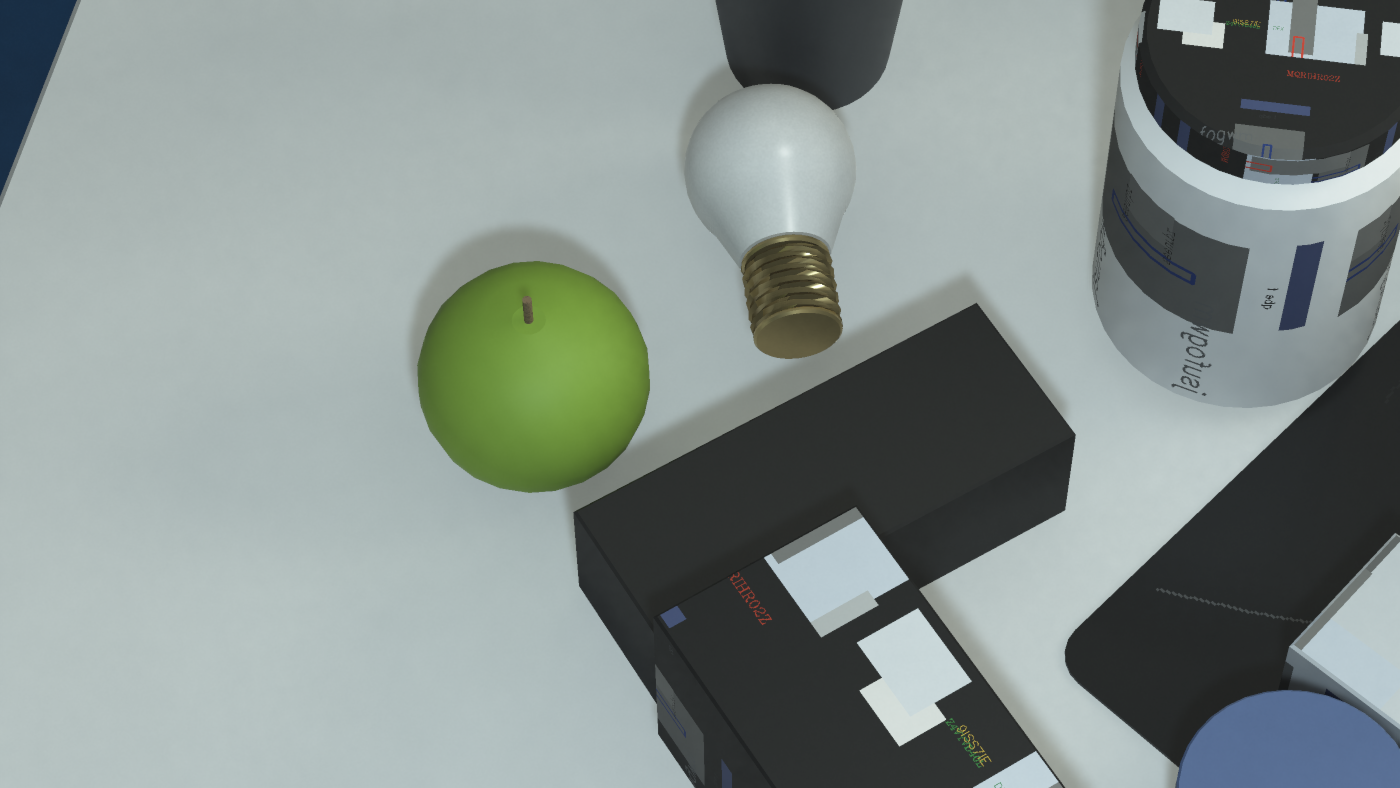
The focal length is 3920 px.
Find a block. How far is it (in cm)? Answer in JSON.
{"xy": [834, 447], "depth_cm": 104.2}
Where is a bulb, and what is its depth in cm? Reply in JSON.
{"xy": [776, 208], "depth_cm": 108.5}
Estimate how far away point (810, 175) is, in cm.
108.9
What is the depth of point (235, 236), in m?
1.131
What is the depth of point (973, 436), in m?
1.044
